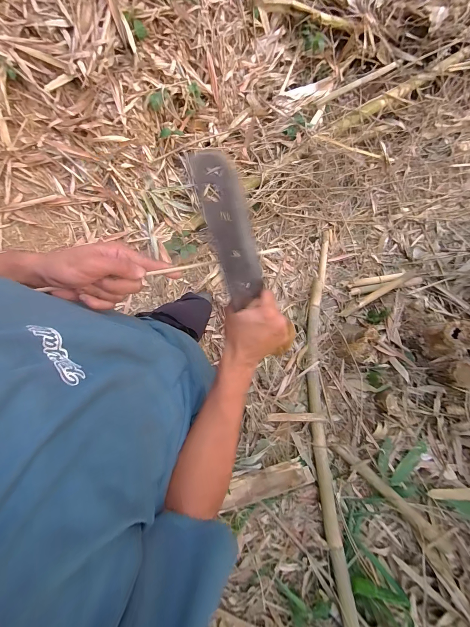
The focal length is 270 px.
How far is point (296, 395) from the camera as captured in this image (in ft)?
4.622

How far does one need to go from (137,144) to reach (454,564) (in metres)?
2.303

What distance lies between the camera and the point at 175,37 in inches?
45.46

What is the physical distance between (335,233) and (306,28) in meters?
1.309

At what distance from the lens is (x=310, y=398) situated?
1401 mm

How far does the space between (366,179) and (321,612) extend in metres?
2.147

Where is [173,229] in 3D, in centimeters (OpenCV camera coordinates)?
(-30.3, -43.7, 131.6)

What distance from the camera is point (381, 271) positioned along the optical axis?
5.270ft

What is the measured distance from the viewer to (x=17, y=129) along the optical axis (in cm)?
102.1

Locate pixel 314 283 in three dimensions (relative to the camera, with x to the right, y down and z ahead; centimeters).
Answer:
(45.2, -18.8, 150.2)

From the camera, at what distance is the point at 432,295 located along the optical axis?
1.567 metres

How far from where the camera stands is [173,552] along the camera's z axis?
0.301 metres

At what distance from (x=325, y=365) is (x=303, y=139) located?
1.282 m

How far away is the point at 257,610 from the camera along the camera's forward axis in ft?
4.039

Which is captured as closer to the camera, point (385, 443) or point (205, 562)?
point (205, 562)

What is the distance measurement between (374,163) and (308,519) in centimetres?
201.1

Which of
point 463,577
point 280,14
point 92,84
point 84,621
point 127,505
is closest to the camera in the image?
point 84,621

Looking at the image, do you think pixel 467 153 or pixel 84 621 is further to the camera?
pixel 467 153

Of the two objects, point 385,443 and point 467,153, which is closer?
point 385,443

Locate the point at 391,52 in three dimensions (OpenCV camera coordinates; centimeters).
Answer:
(110.6, -185.2, 166.1)

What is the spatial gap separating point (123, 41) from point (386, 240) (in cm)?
171.5

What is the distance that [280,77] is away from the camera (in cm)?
146.3

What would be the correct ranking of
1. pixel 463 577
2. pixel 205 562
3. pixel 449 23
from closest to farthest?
pixel 205 562 → pixel 463 577 → pixel 449 23
